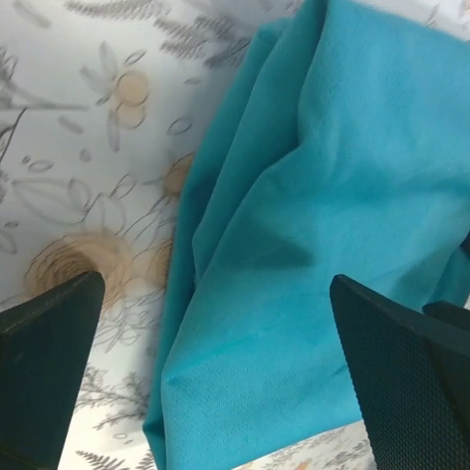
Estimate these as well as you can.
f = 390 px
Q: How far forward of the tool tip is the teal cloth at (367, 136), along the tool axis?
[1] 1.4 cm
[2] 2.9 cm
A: 2
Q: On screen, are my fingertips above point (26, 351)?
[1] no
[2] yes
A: 2
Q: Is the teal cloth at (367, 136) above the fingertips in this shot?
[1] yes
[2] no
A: 1
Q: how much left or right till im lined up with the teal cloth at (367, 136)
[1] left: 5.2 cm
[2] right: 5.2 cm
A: 2
